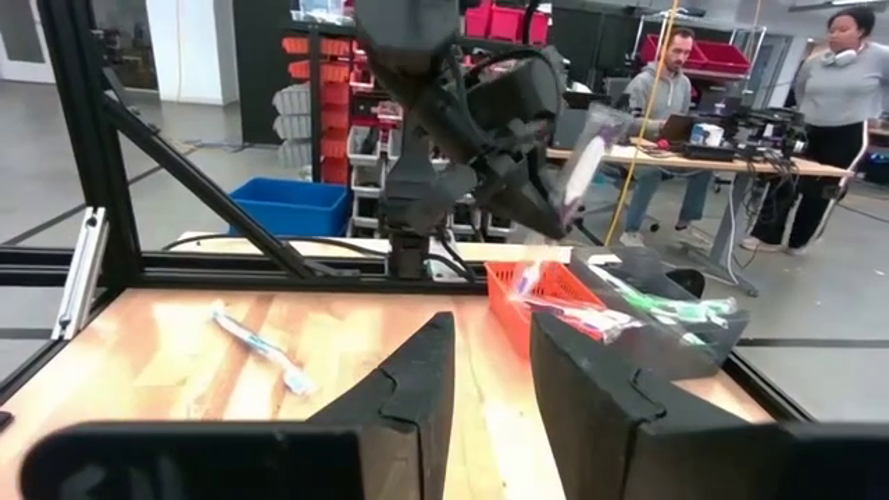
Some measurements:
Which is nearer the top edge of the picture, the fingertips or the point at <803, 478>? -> the fingertips
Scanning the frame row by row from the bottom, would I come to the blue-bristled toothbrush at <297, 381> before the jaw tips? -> yes
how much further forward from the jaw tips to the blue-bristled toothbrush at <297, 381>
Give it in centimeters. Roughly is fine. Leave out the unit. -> 27
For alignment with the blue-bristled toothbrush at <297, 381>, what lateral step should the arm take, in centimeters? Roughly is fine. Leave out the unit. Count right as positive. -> -16
